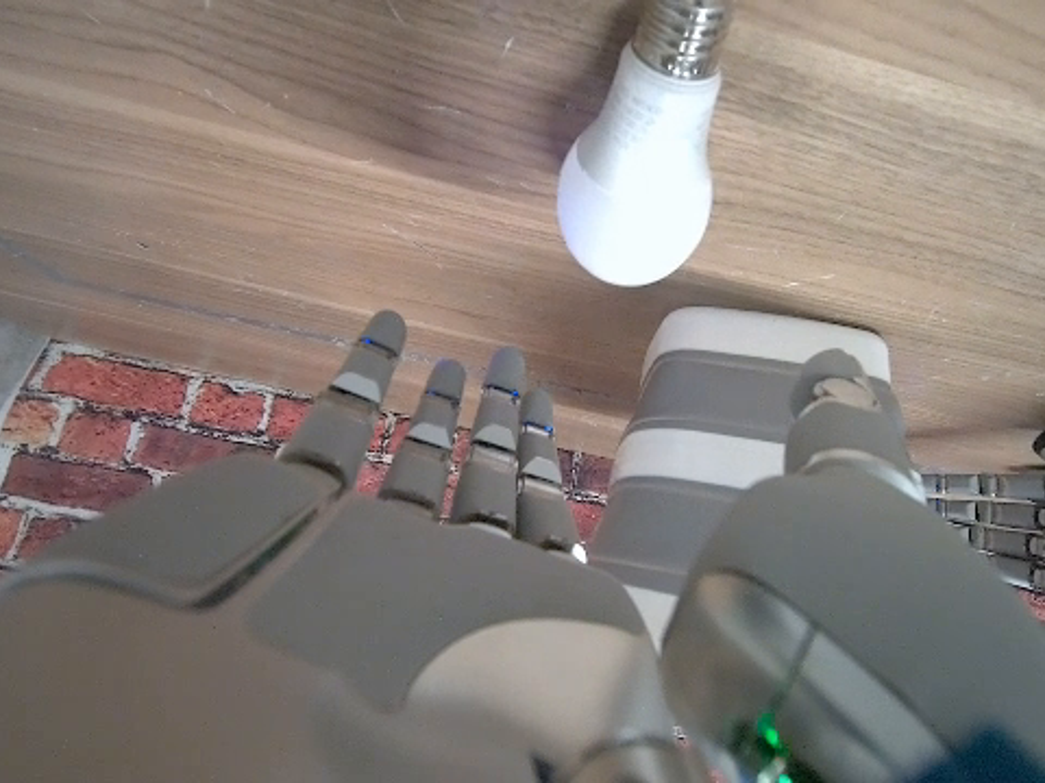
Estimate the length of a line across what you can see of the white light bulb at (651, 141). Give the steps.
Physical size ~ 4.3 cm
Edges: (580, 134), (708, 147)
Size in pixels = sqrt((708 - 580)**2 + (147 - 134)**2) = 129 px
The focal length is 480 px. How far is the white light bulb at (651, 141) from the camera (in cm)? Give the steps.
Distance = focal length * physical size / size in pixels = 480 * 4.3 / 129 = 16.0 cm
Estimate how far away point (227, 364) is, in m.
0.651
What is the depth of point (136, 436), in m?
0.688
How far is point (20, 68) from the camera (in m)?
0.227
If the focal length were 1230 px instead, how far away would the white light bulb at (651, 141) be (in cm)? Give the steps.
Distance = focal length * physical size / size in pixels = 1230 * 4.3 / 129 = 41.0 cm
